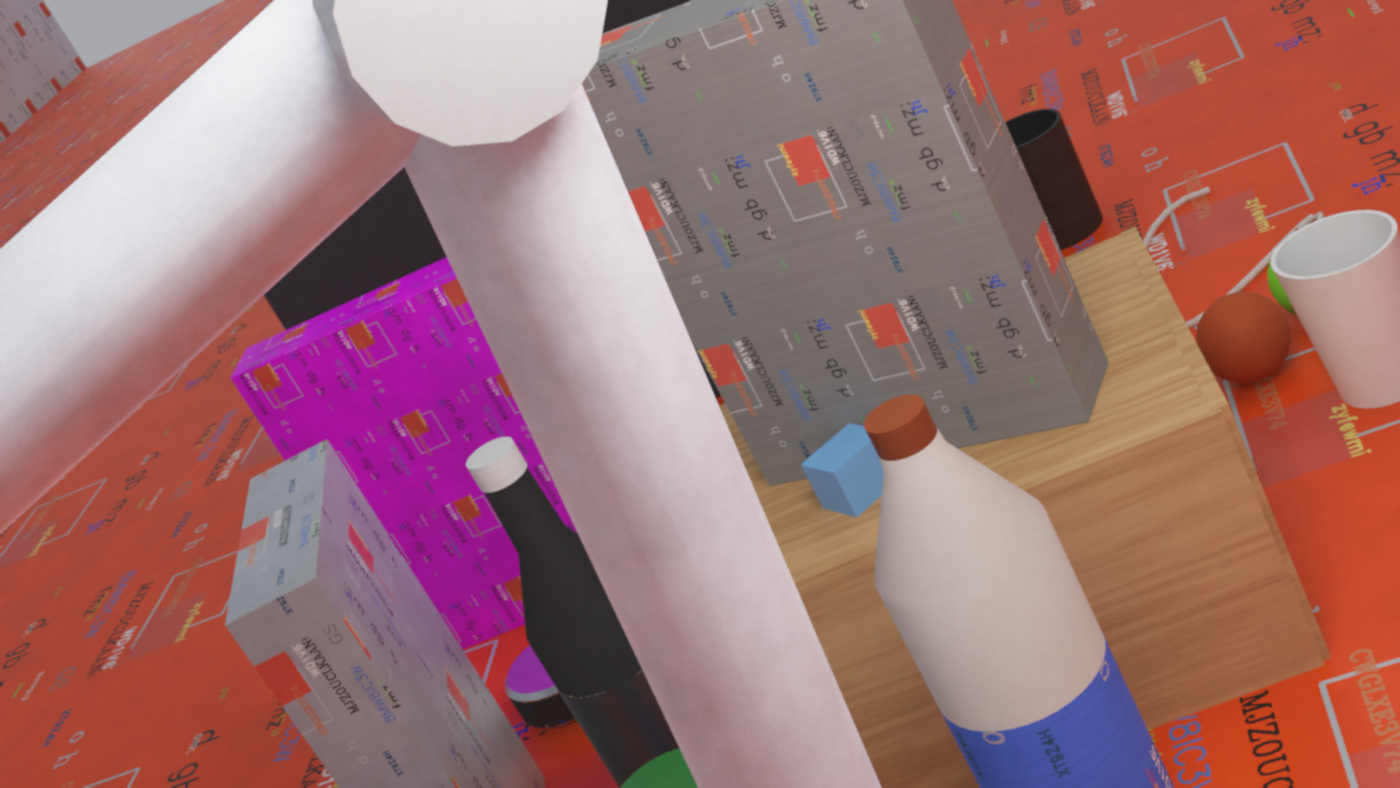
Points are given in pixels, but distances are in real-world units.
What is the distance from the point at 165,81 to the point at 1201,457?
4418 mm

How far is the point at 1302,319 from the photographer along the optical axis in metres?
1.251

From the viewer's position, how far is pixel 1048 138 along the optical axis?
1640mm

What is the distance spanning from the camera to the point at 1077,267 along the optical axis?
1.223m

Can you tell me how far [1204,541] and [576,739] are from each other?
0.518 meters

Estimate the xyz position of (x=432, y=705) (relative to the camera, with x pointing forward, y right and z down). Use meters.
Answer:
(1.151, -0.162, 0.189)

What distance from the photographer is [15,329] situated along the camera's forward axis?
22.55 inches

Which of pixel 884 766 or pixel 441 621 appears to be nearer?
pixel 884 766

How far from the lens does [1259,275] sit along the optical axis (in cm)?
148.2

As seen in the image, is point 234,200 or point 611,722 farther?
point 611,722

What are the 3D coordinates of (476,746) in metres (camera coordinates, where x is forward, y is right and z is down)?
(1.203, -0.141, 0.223)

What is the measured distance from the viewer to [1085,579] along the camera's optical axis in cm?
105.0

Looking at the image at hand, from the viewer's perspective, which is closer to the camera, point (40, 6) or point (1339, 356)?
point (1339, 356)

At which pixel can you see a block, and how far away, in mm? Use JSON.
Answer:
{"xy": [846, 472], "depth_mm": 1075}

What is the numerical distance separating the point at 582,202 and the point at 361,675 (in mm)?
536

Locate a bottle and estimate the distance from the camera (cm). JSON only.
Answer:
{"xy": [999, 619], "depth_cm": 87.0}

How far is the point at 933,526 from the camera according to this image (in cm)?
86.7

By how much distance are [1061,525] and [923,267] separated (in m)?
0.159

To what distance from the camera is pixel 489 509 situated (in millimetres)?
1499
